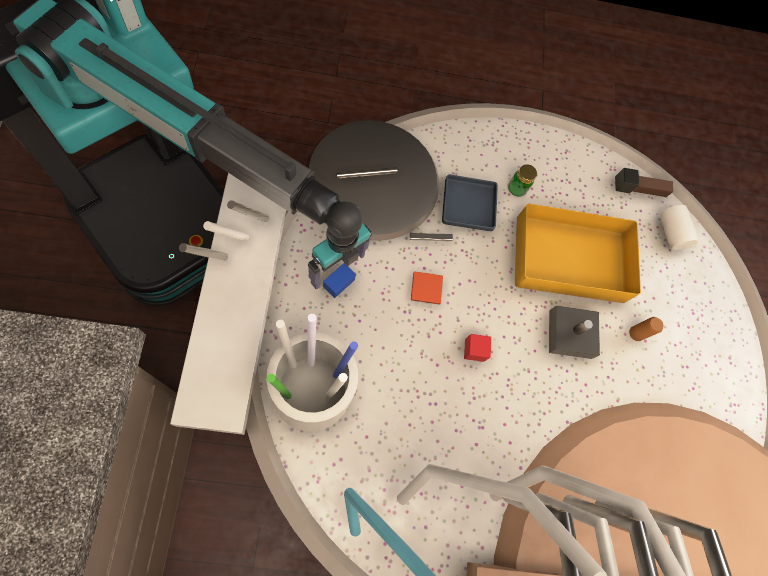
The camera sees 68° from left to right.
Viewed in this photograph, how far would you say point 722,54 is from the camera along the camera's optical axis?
3002 millimetres

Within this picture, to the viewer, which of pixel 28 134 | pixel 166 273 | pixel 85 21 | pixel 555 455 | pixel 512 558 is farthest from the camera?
pixel 166 273

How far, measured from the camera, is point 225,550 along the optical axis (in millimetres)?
1942

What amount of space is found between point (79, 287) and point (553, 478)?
188.1cm

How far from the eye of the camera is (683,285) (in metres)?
1.615

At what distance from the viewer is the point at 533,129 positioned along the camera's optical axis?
1725mm

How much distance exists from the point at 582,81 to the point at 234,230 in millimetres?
2182

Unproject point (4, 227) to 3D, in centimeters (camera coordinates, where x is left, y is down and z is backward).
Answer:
(147.9, -23.6, -220.7)

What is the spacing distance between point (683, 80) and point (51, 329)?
3047mm

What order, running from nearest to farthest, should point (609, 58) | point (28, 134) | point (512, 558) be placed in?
point (512, 558) < point (28, 134) < point (609, 58)

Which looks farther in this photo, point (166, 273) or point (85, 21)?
point (166, 273)

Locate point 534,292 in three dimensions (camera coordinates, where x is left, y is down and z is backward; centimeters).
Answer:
(-41.1, 1.2, -154.8)

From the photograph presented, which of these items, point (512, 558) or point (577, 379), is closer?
point (512, 558)

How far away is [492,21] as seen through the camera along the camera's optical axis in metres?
2.871

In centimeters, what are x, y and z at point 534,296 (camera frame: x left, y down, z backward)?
(-41.0, 2.3, -154.4)

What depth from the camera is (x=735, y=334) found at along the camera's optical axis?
1.586 metres

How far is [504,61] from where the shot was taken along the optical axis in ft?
9.175

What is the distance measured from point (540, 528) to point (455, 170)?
3.180ft

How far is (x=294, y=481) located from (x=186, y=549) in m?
0.889

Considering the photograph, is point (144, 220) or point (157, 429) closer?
point (157, 429)

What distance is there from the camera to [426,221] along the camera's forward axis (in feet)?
5.171

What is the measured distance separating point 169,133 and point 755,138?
2883mm

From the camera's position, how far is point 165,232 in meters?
2.002
